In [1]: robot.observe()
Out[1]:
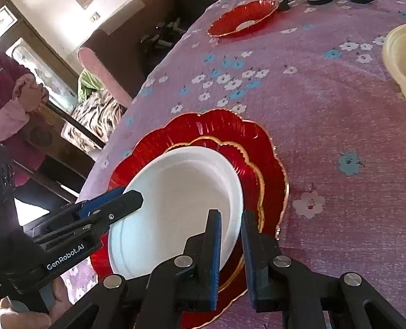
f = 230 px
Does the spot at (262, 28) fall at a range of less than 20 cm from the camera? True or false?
false
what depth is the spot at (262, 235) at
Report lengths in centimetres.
Maybe 9.5 cm.
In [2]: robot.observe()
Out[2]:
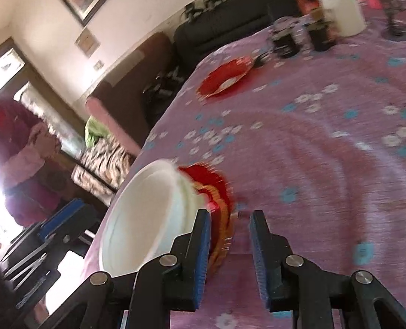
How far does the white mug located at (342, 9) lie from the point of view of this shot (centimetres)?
33.8 cm, roughly.
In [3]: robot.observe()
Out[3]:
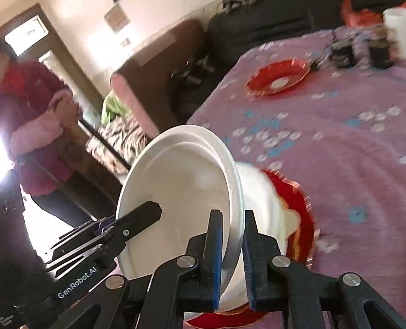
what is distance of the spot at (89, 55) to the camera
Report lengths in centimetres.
It's 267.3 cm away.
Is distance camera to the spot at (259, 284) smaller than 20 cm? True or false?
true
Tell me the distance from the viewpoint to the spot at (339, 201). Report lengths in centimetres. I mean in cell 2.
Around 20.7 cm.
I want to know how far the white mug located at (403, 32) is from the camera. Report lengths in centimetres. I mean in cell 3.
I'd estimate 27.8 cm.
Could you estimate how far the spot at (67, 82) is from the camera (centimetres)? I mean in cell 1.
271.1 cm from the camera.
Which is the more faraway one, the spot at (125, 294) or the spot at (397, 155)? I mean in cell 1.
The spot at (397, 155) is further.
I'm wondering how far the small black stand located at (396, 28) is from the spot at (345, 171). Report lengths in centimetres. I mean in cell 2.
That's roughly 39.4 cm.
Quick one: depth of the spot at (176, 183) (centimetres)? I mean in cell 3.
Roughly 17.9 cm from the viewpoint.
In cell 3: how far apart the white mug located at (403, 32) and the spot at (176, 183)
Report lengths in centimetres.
Just about 53.3 cm.
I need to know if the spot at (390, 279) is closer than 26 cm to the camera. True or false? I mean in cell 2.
true
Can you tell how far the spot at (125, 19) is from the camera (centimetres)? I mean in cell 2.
Estimated at 182.3 cm.
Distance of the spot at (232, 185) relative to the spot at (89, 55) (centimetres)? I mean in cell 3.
Roughly 339.6 cm in a straight line.
